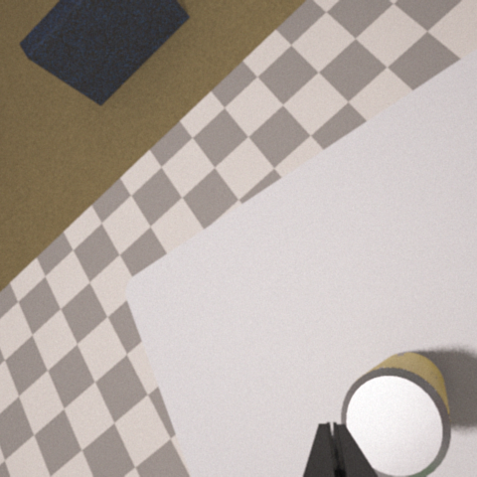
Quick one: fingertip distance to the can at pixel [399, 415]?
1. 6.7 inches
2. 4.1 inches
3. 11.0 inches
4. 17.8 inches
2
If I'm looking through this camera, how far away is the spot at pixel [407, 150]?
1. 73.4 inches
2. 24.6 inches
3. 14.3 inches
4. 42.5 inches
3
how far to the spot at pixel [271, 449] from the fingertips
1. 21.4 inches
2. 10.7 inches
2
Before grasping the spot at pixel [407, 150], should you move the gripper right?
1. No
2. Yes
2
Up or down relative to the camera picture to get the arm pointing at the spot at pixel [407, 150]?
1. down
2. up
2
